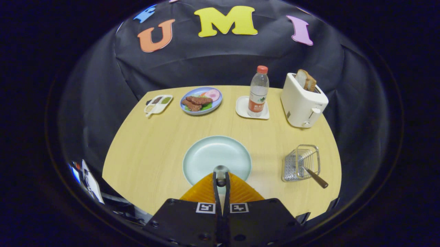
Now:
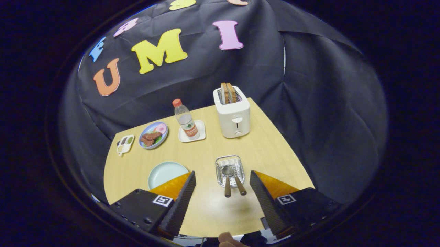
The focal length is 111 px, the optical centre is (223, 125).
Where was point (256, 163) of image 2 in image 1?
[313, 158]
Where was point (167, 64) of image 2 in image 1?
[233, 35]
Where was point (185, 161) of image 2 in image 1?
[242, 139]
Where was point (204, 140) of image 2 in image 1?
[266, 121]
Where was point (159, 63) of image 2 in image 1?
[224, 32]
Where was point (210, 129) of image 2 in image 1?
[273, 111]
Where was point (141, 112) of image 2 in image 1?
[187, 75]
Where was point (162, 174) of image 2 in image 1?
[209, 150]
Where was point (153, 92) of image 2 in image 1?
[209, 56]
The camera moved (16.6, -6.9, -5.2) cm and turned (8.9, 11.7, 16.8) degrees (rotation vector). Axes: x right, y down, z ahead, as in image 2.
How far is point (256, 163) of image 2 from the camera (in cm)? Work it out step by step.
Match in image 1: (313, 158)
Lens distortion: too large to triangulate
Depth by eye ≈ 37.4 cm
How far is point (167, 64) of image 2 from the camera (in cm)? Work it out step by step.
Match in image 1: (233, 35)
Lens distortion: too large to triangulate
Depth by eye ≈ 53.6 cm
